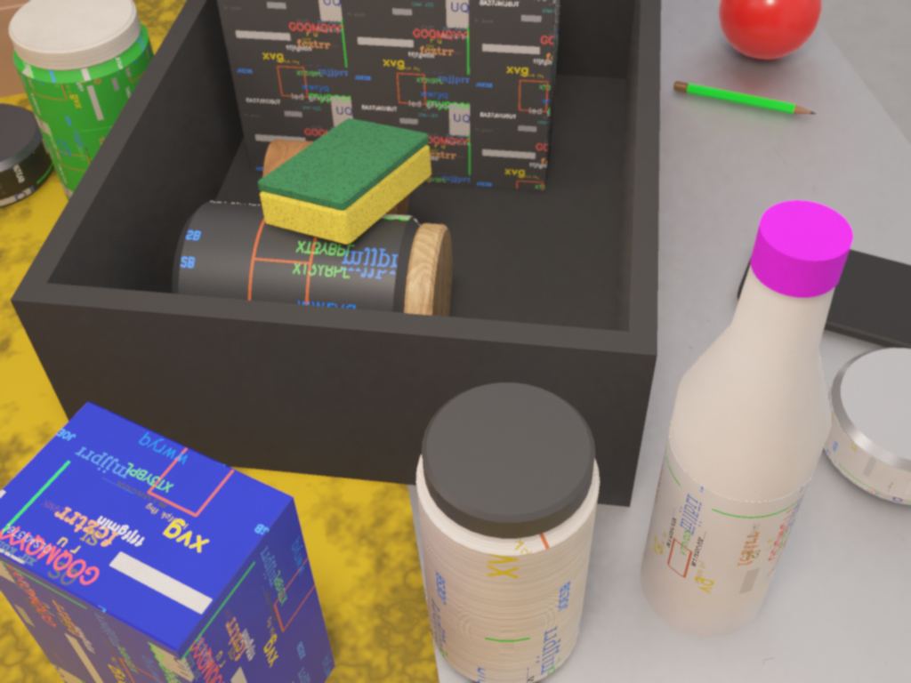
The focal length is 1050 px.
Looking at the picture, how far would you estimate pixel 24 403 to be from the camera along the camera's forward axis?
1.986ft

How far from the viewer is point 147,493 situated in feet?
1.28

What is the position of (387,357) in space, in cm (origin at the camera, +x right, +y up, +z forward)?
(-3.1, -0.7, 48.4)

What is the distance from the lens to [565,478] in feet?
1.28

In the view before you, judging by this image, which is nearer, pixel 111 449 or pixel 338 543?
pixel 111 449

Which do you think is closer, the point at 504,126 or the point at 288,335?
the point at 288,335

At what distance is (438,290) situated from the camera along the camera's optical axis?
565 millimetres

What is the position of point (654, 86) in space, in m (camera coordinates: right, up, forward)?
(0.113, 0.145, 0.594)

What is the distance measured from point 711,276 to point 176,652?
1.404 feet

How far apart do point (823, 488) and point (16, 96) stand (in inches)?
25.72

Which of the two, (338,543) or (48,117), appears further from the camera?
(48,117)

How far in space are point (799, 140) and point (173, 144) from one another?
0.43 metres

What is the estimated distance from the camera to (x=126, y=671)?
1.316ft

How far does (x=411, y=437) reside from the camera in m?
0.53

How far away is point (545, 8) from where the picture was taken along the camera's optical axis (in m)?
0.62

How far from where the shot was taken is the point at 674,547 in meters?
0.46

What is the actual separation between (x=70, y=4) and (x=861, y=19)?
2.28 m
